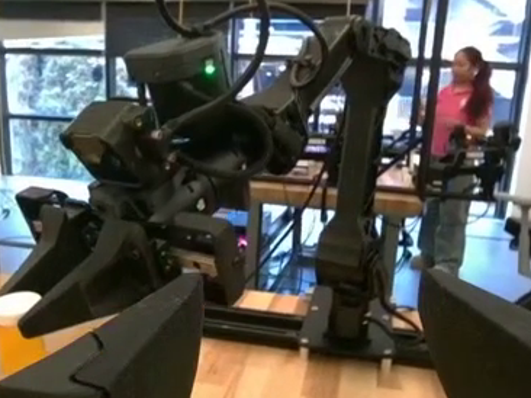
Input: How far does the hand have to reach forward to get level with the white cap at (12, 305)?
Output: That'd be 12.8 centimetres.
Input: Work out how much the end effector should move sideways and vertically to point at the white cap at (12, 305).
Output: 15.2 centimetres left and 8.3 centimetres down.
